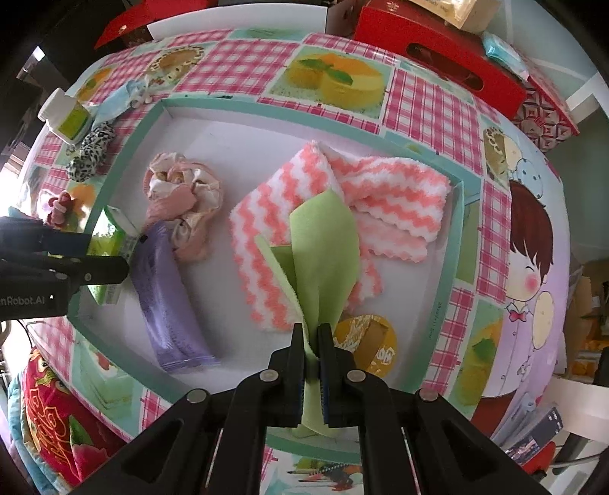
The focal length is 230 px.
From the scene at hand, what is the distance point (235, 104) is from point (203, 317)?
173 mm

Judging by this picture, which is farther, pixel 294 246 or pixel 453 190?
pixel 453 190

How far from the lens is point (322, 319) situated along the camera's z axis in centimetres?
12.9

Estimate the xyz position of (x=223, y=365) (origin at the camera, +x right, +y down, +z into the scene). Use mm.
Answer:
(-62, 71, 153)

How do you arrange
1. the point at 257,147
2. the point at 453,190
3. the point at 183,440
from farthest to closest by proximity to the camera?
the point at 257,147 → the point at 453,190 → the point at 183,440

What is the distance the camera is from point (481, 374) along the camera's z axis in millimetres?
154

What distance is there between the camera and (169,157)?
0.146 m

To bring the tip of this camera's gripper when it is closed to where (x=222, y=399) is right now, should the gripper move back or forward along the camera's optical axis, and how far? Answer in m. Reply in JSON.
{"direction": "back", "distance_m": 0.063}

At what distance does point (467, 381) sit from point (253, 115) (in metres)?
0.296

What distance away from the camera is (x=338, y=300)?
13.3 cm

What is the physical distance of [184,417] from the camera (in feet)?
0.165

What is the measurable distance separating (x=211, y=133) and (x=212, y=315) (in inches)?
6.29

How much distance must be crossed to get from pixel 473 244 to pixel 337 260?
5.55 inches

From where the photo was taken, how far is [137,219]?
0.163 meters

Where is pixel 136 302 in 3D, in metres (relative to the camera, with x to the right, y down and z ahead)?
(-0.144, 0.029, 0.155)

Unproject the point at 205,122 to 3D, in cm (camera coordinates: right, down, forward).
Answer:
(-9.8, -14.0, 17.6)

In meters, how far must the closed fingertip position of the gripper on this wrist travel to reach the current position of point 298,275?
0.035

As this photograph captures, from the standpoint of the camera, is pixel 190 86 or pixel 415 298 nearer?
pixel 415 298

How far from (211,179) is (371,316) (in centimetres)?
14.3

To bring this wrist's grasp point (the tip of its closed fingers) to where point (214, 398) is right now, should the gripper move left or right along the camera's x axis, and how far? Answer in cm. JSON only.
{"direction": "left", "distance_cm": 3.3}

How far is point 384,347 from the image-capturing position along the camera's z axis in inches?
5.57

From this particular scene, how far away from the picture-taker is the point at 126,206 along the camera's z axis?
16.4 cm

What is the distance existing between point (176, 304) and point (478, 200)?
0.893 ft

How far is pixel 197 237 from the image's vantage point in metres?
0.146

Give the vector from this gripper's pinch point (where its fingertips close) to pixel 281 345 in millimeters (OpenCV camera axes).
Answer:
(-20, 17, 27)

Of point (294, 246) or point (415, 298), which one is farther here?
point (415, 298)

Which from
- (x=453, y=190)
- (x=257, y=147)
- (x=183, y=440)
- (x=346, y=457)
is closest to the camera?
(x=183, y=440)
